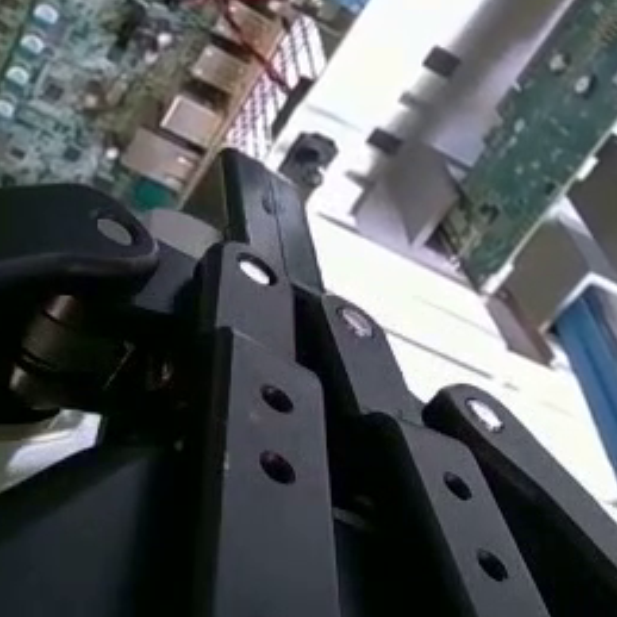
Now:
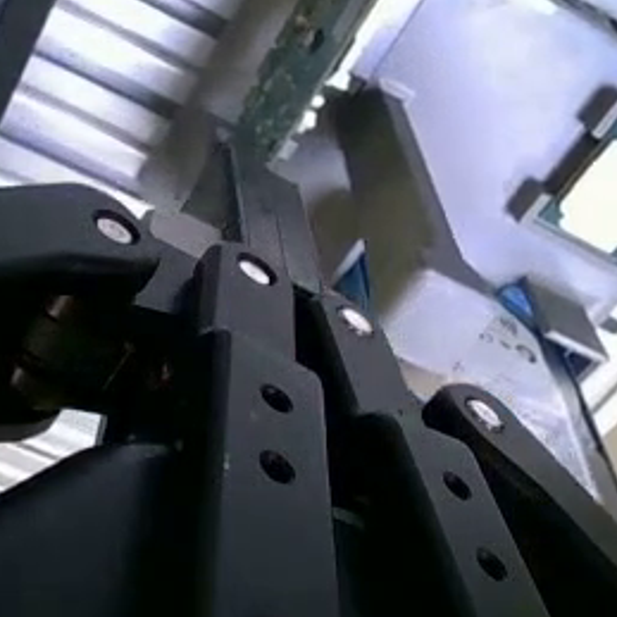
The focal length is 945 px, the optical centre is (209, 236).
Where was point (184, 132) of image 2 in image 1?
[405, 166]
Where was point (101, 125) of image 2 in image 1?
hidden
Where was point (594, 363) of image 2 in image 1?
out of view
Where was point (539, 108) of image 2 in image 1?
out of view
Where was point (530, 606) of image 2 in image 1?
on the gripper
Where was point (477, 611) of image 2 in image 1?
on the gripper
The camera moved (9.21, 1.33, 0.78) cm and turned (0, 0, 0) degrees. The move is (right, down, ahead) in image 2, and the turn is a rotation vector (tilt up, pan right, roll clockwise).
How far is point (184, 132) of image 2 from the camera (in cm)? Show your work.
Match in image 1: (405, 166)
Lens distortion: small
Corrected for the turn = (405, 166) rotated by (0, 0, 0) degrees = (405, 166)
Shift in x = 405 - 184 = 221 px
Pixels from centre = 405 - 209 = 196 px
Depth = (focal length * move right - pixels from centre * move ahead) / shift = (945 * 9.21 - 196 * 0.78) / 221 = (8703.45 - 152.88) / 221 = 8550.57 / 221 = 38.7 cm
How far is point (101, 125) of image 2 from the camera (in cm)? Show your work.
Match in image 1: hidden, so can't triangulate
Depth ≈ 38.5 cm
